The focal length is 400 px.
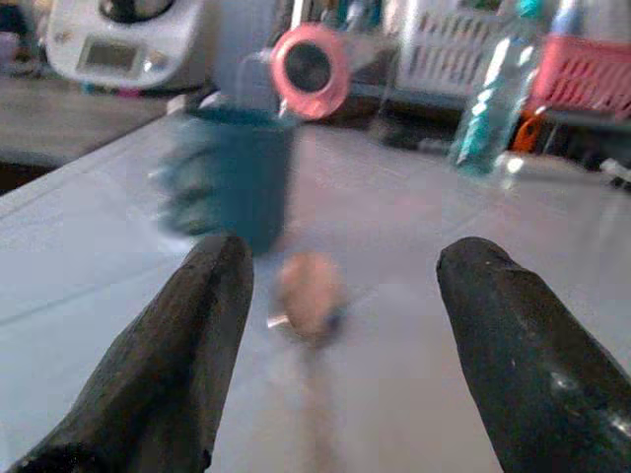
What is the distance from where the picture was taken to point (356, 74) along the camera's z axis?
0.716m

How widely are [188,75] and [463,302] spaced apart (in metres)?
0.823

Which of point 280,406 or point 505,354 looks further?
point 280,406

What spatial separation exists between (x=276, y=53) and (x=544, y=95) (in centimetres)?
44.8

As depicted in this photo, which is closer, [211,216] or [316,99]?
[211,216]

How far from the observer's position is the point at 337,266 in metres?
0.268

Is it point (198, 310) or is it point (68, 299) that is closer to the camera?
point (198, 310)

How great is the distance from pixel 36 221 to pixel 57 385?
169mm

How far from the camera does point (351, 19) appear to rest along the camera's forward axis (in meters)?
0.734

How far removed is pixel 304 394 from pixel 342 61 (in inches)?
24.41

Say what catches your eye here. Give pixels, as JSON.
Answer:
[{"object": "cup", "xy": [237, 176]}]

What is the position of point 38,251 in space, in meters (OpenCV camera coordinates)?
(-0.173, 0.013, 0.246)

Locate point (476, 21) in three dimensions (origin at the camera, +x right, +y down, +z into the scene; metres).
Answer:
(0.264, -0.344, 0.649)

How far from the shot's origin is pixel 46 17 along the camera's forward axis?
0.766 meters

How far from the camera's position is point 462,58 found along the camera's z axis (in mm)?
677

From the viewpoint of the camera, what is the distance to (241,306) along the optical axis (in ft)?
0.288

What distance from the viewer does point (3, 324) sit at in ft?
0.615

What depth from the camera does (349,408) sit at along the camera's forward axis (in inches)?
6.34
